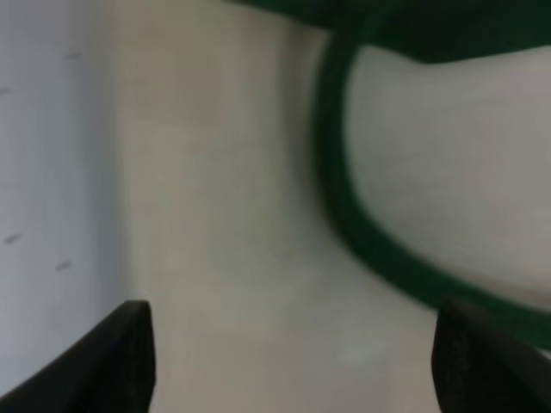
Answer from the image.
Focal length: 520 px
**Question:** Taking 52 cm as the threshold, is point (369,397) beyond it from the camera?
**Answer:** No

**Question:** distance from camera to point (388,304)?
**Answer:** The depth is 10 in.

